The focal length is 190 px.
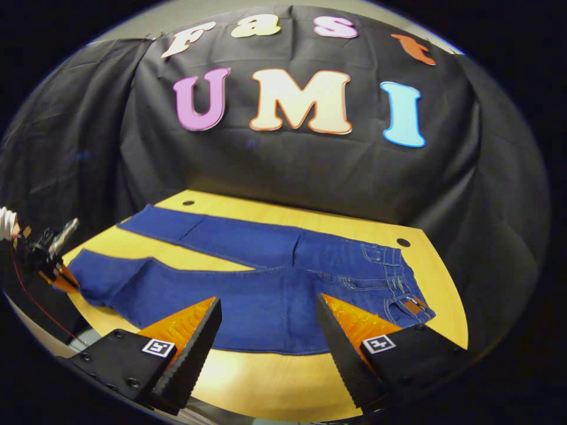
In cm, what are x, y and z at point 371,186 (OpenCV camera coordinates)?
(29.2, -9.9, 57.7)

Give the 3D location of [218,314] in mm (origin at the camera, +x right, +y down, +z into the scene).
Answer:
(-49, 90, 120)

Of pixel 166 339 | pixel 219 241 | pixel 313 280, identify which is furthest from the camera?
pixel 219 241

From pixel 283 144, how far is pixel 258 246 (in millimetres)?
367

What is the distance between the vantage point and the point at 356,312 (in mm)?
109

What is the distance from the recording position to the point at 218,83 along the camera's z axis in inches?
19.66

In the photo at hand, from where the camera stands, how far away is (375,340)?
0.219ft

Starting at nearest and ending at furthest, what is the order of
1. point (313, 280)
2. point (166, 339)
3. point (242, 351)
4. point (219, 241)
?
point (166, 339)
point (242, 351)
point (313, 280)
point (219, 241)

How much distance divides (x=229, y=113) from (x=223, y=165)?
0.218m

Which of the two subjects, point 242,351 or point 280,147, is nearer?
point 242,351

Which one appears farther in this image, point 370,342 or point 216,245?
point 216,245

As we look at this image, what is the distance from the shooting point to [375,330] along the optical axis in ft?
0.268

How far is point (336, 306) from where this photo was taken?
0.121 m

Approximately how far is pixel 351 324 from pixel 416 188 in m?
0.636

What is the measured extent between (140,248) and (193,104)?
60.1 centimetres

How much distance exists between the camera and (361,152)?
0.537m

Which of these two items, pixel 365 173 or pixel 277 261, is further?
pixel 365 173

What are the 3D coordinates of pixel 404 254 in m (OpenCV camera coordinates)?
(0.353, 0.134, 0.457)

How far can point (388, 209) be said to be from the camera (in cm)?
59.8

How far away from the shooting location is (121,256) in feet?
1.169

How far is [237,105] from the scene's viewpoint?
1.763 ft

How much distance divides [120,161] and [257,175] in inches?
32.55

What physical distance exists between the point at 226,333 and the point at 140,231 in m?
0.464
